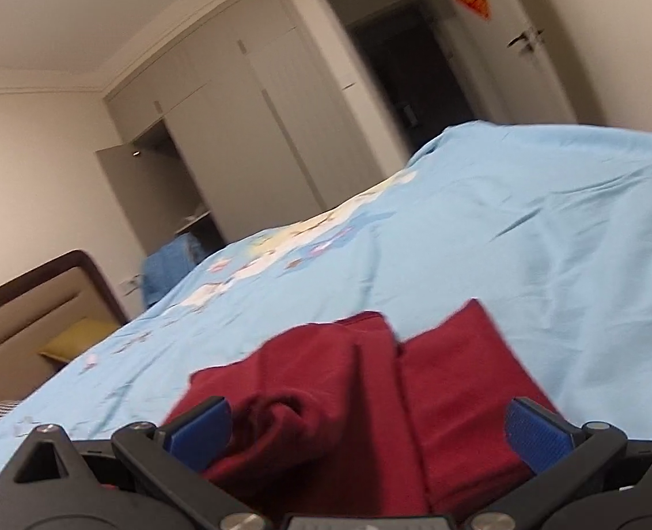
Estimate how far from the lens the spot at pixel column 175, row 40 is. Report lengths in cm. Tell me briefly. 288 cm from the camera.
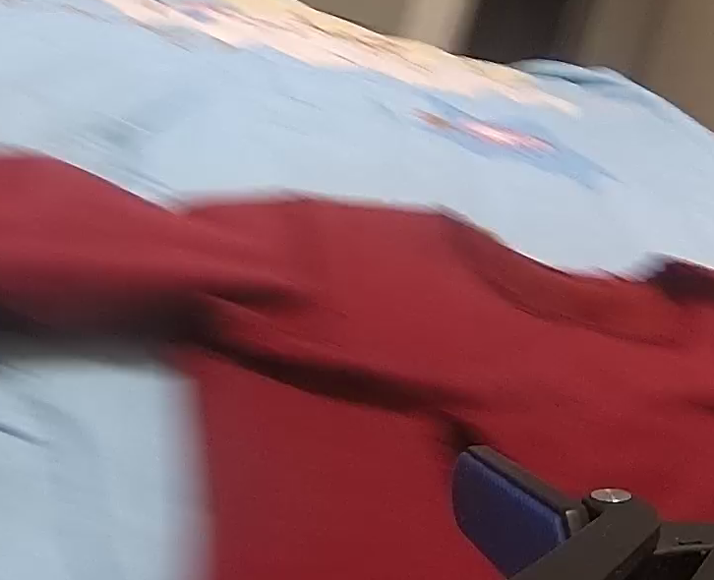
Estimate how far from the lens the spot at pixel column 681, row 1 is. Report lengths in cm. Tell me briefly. 251 cm from the camera.
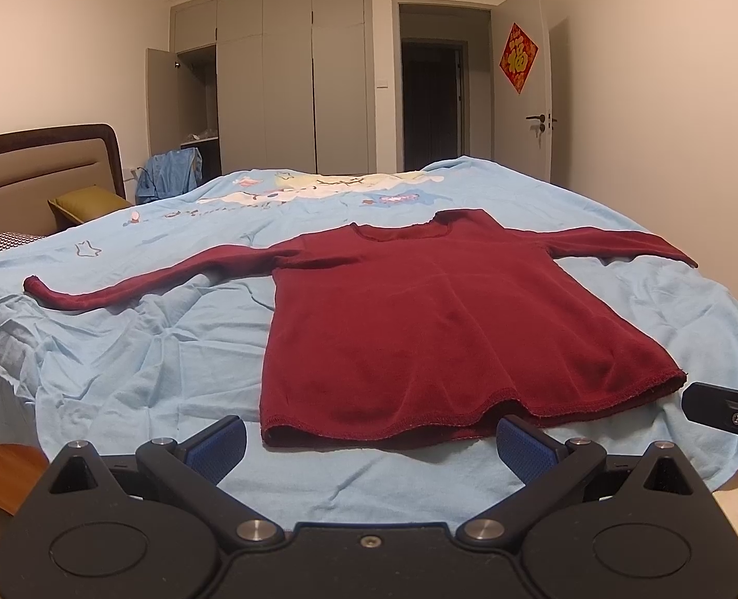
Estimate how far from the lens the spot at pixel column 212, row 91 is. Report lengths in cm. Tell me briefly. 320 cm from the camera.
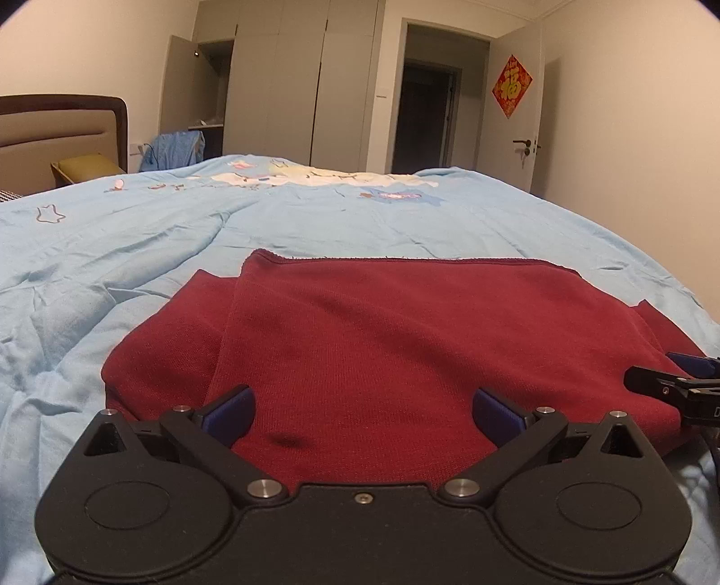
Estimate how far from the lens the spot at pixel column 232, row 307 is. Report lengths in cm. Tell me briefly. 20 cm from the camera.
